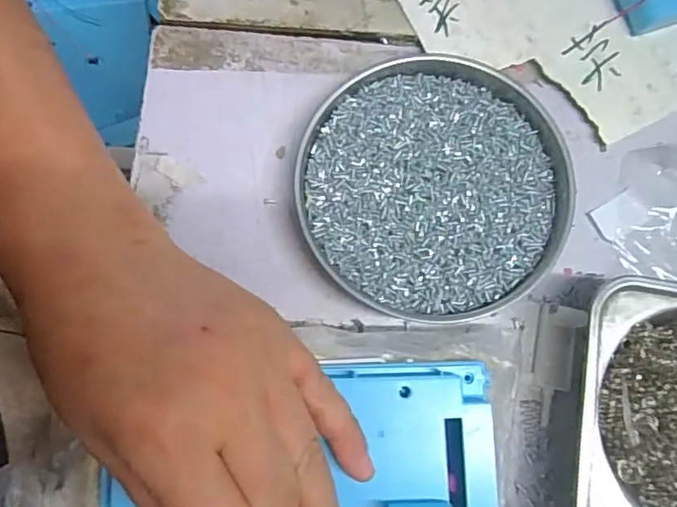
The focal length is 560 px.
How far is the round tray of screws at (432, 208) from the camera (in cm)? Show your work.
Opposite edges: (292, 188), (575, 188)
True span ≈ 14.8 cm
Span in the image = 575 − 292 = 283 px
Depth = focal length × true span / span in the image = 560 × 14.8 / 283 = 29.3 cm
